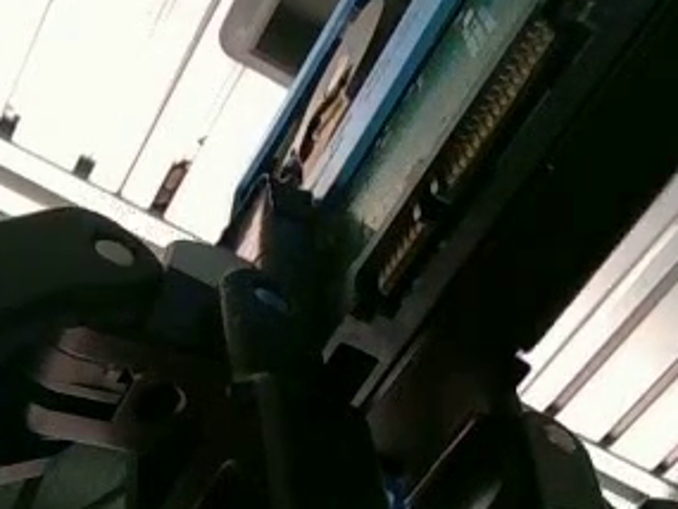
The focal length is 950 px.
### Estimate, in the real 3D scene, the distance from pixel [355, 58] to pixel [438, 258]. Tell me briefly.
Straight-line distance, pixel [355, 58] to pixel [438, 258]: 9.0 cm.

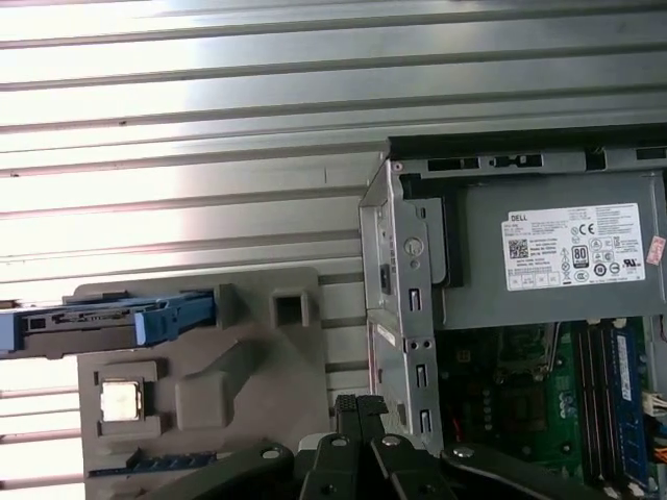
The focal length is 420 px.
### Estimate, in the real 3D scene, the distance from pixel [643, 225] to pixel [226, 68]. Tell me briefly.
Straight-line distance, pixel [643, 225] to pixel [226, 68]: 35.2 cm.

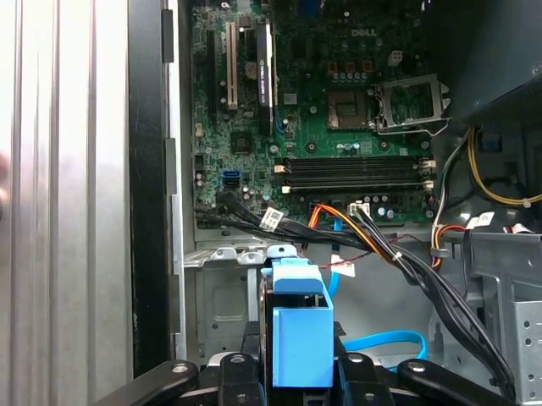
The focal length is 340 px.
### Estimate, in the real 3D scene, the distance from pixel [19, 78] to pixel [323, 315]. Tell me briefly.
Straight-line distance, pixel [19, 78] to pixel [323, 315]: 42.5 cm.

